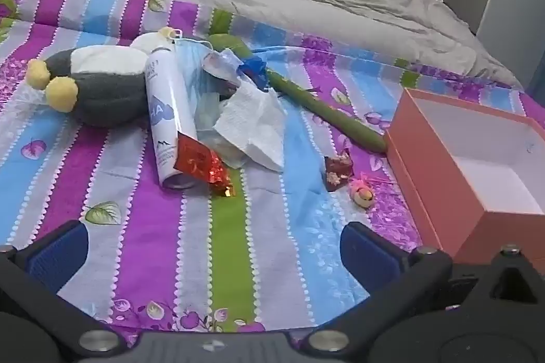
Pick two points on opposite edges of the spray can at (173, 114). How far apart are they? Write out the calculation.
Physical size ≈ 5.9 cm
Edge pixels: (150, 118), (191, 112)
Size in pixels = √((191 - 150)² + (118 - 112)²) = 41 px
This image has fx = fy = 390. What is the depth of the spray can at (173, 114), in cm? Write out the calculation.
Distance = focal length · physical size / size in pixels = 390 · 5.9 / 41 = 56.1 cm
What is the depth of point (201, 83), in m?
0.65
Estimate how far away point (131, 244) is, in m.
0.43
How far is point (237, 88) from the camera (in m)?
0.63
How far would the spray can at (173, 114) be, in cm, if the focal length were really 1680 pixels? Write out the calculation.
Distance = focal length · physical size / size in pixels = 1680 · 5.9 / 41 = 241.8 cm
